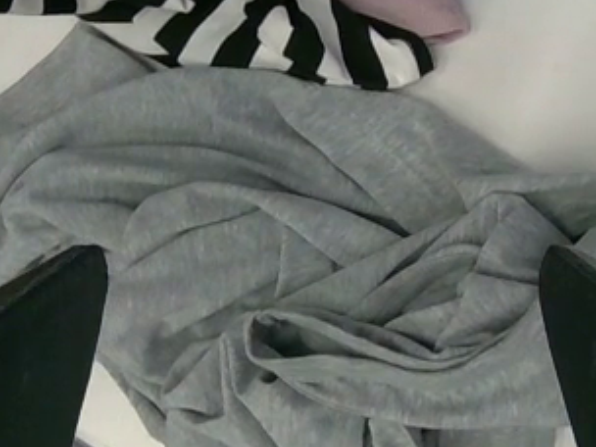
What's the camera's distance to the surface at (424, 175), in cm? about 39.8 cm
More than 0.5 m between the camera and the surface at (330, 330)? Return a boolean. false
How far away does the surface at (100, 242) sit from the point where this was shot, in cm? about 41.8 cm
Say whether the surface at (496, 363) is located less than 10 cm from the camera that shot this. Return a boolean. false
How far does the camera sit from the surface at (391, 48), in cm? about 38.7 cm
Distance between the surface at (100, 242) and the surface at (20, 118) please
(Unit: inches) about 5.2 in
